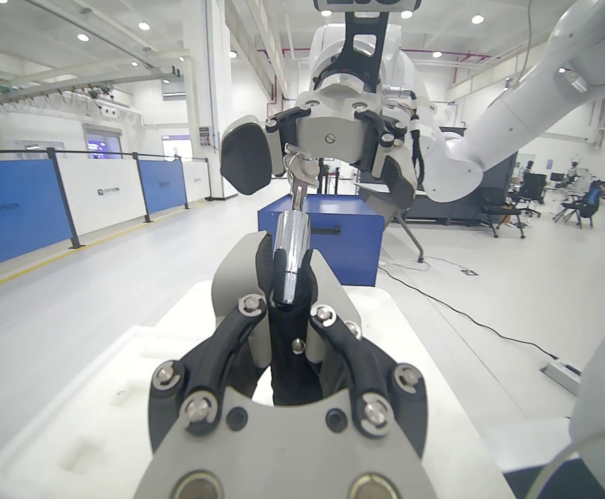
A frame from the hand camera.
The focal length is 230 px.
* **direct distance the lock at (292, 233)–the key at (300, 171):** 45 millimeters
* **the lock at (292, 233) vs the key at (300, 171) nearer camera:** the lock
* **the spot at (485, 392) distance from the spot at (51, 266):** 3704 millimeters
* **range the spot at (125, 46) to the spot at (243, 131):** 6484 millimeters
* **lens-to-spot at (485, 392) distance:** 1059 millimeters
